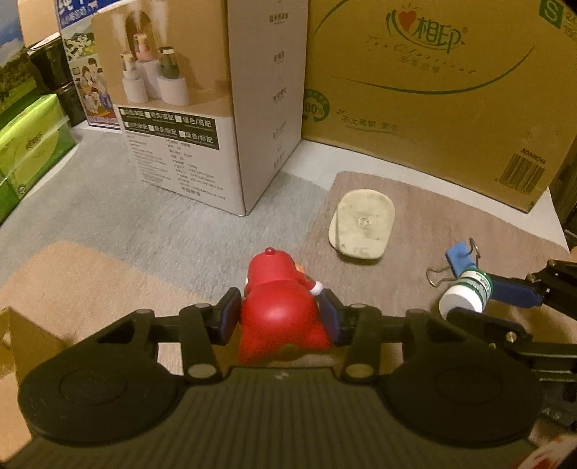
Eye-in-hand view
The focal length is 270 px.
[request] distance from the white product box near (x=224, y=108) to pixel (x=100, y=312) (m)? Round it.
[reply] Looks like 0.17 m.
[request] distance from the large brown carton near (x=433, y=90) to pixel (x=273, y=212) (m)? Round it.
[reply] Looks like 0.19 m.
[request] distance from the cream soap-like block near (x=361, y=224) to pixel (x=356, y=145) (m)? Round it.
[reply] Looks like 0.13 m.
